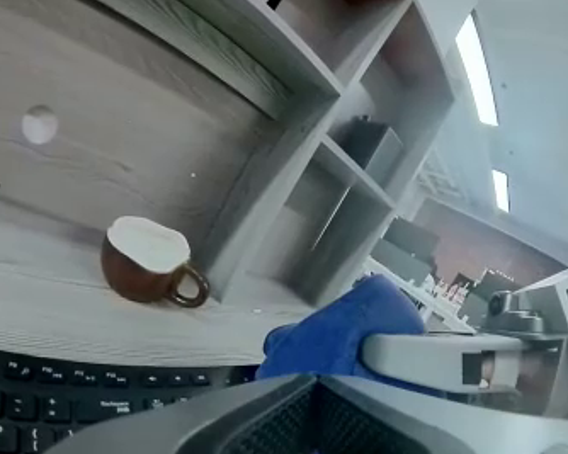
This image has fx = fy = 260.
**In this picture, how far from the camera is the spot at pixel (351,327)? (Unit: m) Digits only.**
0.159

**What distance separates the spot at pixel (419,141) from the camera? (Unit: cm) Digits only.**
49.7

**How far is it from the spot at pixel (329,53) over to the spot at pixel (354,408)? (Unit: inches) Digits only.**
18.6

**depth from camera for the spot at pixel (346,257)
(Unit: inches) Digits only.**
21.5

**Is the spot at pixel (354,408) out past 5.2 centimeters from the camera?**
yes

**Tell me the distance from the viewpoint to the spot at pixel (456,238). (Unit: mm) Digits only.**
4567

